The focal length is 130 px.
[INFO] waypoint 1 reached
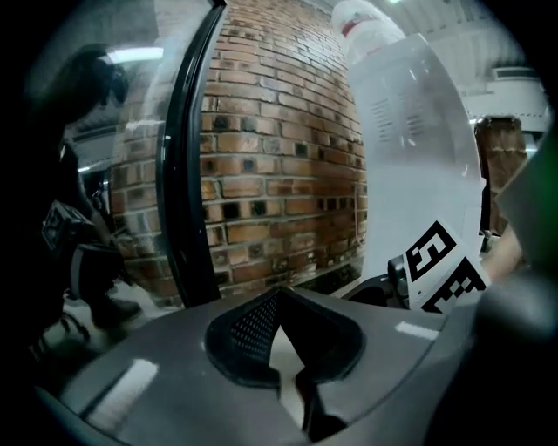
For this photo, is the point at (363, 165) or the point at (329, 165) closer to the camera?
the point at (329, 165)
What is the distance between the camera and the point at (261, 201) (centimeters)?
around 35.4 cm
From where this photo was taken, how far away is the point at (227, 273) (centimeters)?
around 33.7 cm
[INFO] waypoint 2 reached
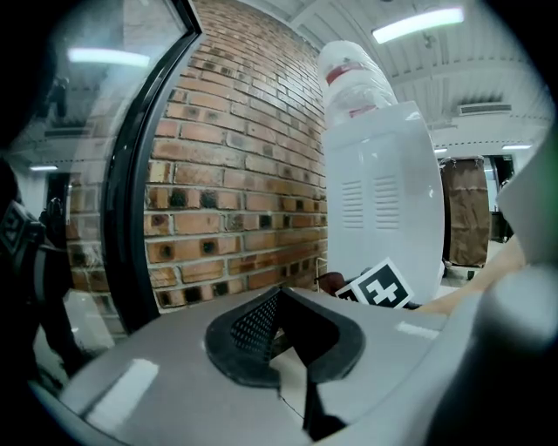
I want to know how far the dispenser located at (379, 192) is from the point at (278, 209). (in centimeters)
around 29.5 cm
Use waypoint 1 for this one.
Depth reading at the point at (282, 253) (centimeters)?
around 39.7 cm
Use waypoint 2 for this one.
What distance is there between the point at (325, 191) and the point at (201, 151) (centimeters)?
around 53.6 cm
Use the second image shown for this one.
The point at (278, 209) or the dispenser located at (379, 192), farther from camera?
the point at (278, 209)
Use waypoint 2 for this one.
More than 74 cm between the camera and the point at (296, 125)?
no
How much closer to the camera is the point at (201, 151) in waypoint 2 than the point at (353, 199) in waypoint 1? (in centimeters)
22.6 cm
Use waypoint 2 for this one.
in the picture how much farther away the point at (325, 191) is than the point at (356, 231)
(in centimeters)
around 31.7 cm
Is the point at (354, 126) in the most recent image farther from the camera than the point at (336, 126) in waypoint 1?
no
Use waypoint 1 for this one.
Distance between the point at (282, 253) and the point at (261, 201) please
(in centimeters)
around 16.7 cm
